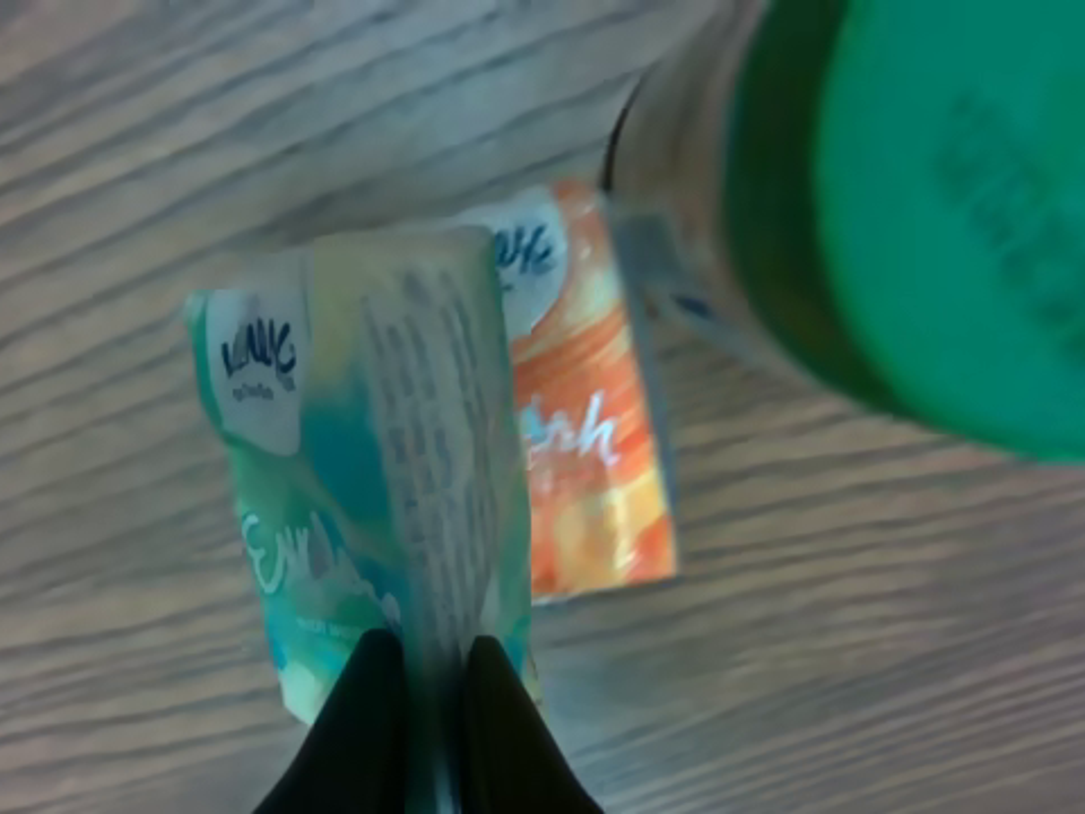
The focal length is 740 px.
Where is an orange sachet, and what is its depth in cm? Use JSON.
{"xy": [584, 462], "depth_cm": 14.0}
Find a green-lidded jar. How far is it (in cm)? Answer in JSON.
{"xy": [959, 204], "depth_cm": 6.5}
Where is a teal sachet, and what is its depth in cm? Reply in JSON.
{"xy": [380, 453], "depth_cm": 8.4}
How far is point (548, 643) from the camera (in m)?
0.17
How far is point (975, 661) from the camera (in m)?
0.18
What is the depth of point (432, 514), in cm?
8.5
